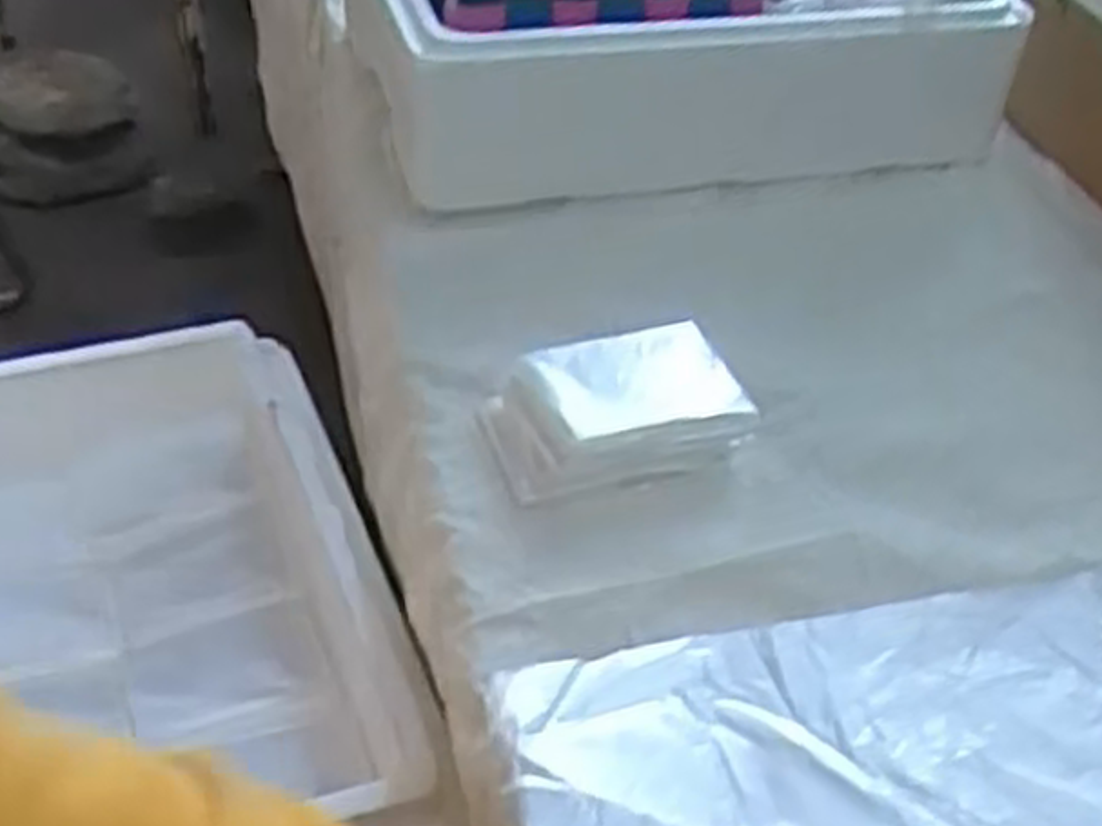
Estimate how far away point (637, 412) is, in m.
0.56
